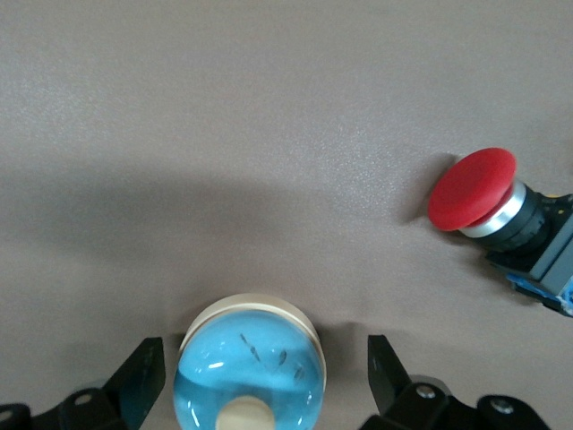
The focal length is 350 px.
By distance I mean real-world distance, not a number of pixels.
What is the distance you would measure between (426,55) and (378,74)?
0.077ft

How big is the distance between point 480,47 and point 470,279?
0.343 ft

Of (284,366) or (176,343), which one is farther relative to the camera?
(176,343)

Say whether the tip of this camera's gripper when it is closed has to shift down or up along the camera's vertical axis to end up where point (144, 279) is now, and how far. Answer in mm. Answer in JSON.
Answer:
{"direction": "up", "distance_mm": 32}

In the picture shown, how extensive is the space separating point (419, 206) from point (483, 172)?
3.2 cm

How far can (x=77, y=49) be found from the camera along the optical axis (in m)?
0.141

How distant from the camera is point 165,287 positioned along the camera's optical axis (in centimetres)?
15.1

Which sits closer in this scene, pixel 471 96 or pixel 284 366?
pixel 284 366

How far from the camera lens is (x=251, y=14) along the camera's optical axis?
144 millimetres

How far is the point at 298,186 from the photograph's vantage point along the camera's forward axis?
15.1 centimetres

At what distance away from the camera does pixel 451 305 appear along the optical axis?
16.0 cm

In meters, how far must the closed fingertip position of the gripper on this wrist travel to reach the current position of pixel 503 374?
0.115

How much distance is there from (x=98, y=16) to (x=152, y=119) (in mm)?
46

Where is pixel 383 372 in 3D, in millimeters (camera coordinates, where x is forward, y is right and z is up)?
(124, 34, -56)

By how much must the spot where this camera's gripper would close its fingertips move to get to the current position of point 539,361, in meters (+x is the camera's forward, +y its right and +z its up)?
(0.001, 0.132, -0.010)

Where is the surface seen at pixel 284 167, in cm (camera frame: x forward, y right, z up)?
(15.0, -0.2, 2.1)

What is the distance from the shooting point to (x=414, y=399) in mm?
101

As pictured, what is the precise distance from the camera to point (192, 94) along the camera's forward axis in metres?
0.145

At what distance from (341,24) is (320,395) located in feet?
0.496

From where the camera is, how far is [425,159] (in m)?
0.154

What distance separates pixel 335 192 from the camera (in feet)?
0.499

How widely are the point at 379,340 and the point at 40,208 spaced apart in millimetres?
151

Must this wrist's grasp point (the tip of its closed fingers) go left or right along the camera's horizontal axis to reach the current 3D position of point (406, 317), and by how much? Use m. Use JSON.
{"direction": "right", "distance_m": 0.065}

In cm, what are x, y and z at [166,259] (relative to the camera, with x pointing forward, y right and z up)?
(15.0, -5.3, -1.9)
